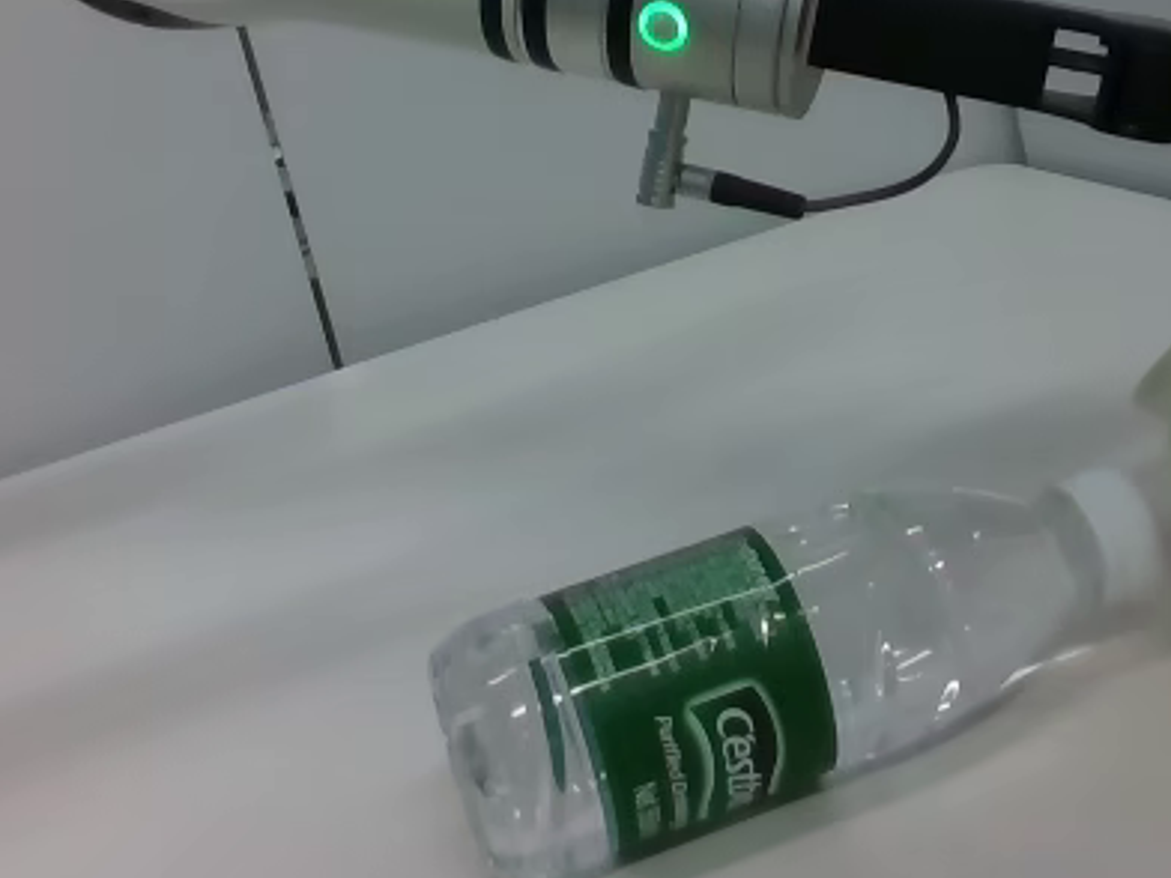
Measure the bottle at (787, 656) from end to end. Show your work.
Physical size ≈ 17.9 cm
Edges: (456, 773), (1155, 528)
Size in the image = sqrt((1155 - 456)^2 + (773 - 528)^2) = 741 px
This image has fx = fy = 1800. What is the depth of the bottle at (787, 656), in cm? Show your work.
Depth = focal length * physical size / size in the image = 1800 * 17.9 / 741 = 43.5 cm
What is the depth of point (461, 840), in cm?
44.0
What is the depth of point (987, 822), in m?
0.400
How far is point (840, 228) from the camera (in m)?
0.888
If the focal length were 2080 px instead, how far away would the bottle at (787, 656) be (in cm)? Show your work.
Depth = focal length * physical size / size in the image = 2080 * 17.9 / 741 = 50.2 cm
